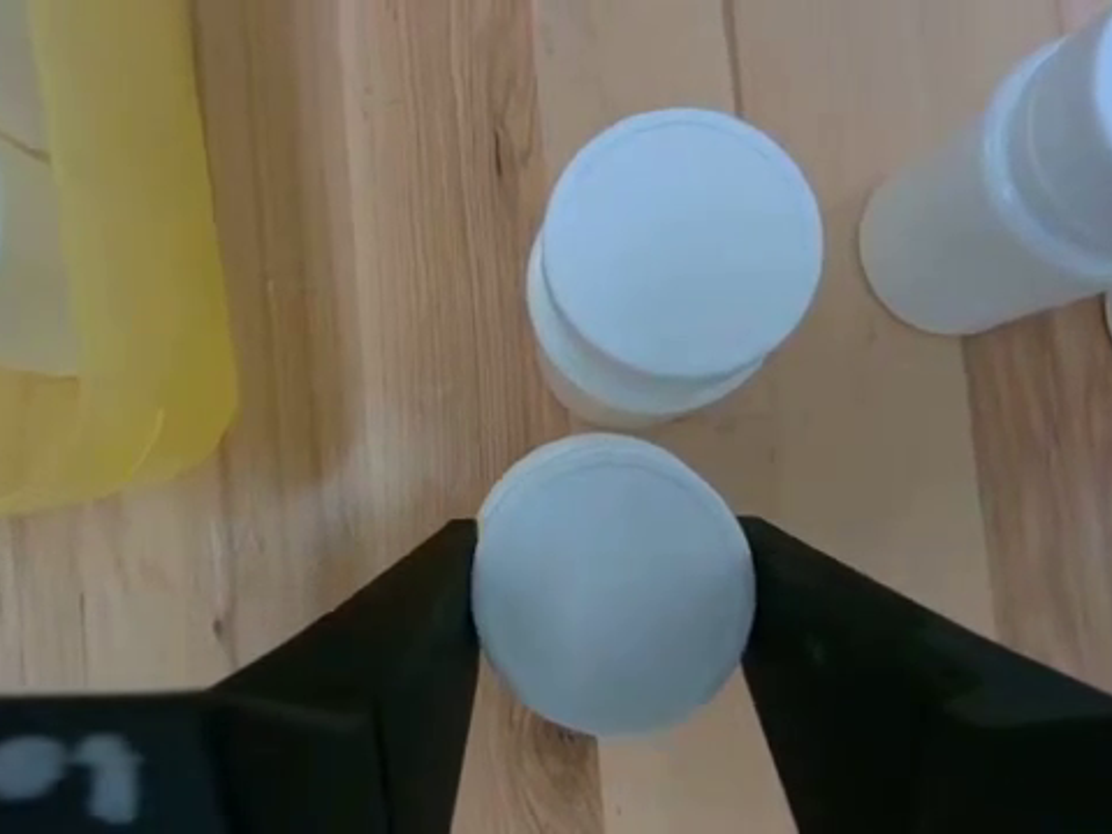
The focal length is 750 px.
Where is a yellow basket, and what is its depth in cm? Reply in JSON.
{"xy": [147, 276], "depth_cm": 12.8}
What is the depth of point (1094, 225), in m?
0.105
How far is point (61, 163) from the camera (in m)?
0.105
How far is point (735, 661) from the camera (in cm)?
9.1
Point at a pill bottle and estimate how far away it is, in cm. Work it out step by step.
Position in the image: (612, 587)
Edges: (612, 434), (612, 735)
Size in pixels = 735 − 434 = 301 px
True size ≈ 3.7 cm
Distance = focal length × true size / size in pixels = 750 × 3.7 / 301 = 9.2 cm
